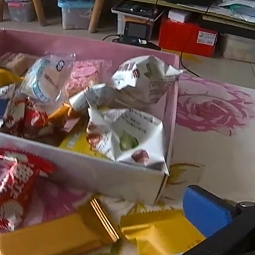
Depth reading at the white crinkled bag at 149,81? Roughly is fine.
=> 12 inches
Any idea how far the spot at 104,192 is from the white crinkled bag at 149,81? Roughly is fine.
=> 5 inches
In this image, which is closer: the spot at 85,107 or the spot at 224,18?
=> the spot at 85,107
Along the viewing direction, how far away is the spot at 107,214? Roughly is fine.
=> 9 inches
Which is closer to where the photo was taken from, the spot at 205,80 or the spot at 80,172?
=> the spot at 80,172
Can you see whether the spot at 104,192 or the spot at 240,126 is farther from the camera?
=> the spot at 240,126
